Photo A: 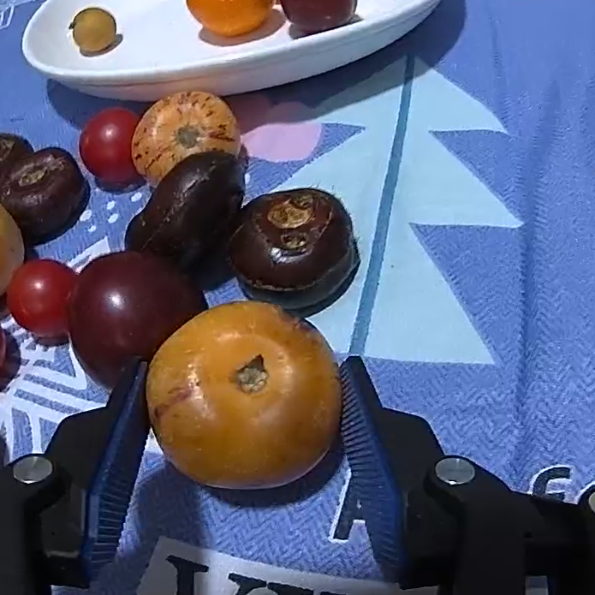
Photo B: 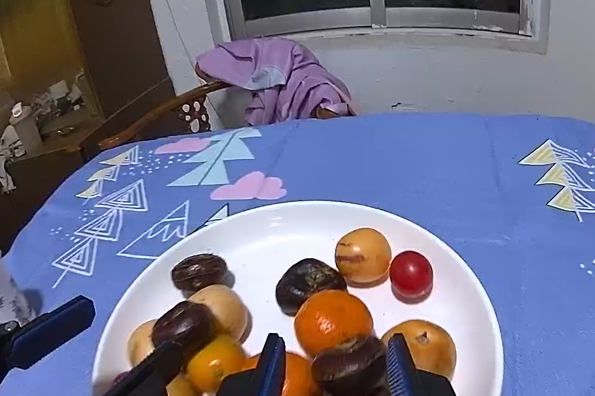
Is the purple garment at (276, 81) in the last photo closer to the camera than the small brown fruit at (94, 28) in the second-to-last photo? No.
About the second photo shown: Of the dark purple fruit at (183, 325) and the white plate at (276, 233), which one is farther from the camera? The white plate.
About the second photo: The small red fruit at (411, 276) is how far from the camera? About 24.1cm.
